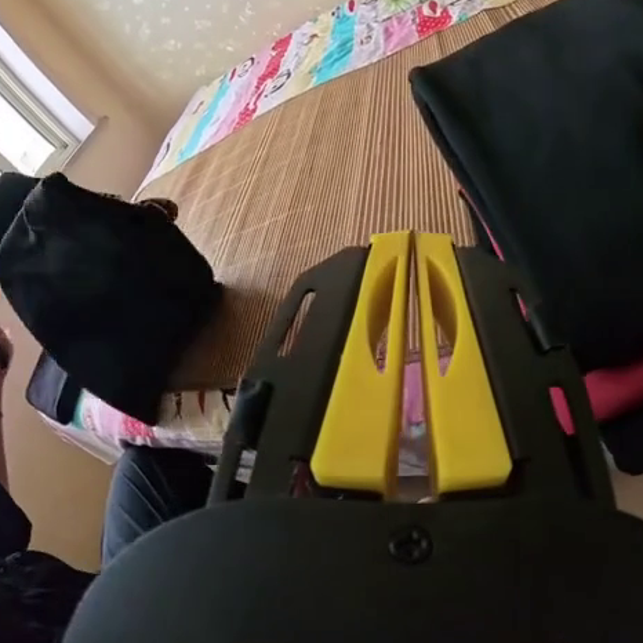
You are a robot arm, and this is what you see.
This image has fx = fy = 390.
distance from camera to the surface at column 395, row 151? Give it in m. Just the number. 0.642
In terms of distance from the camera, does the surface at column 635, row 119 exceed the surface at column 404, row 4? No
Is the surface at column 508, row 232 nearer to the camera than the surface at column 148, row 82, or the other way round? surface at column 508, row 232
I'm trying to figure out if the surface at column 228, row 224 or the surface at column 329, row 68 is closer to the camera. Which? surface at column 228, row 224
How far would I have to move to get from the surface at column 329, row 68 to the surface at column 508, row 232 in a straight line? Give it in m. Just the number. 1.075
